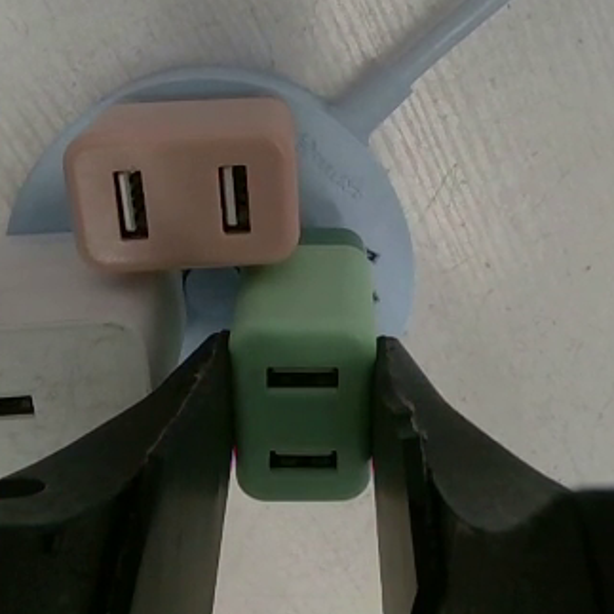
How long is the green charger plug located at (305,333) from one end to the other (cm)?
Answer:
It's 5.2 cm long.
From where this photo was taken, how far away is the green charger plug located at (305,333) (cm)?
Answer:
Maybe 12.8 cm.
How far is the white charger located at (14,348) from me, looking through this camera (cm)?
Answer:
Around 12.6 cm.
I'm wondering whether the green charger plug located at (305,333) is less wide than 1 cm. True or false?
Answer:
False
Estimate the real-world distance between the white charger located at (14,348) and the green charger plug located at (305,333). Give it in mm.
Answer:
That's roughly 49 mm.
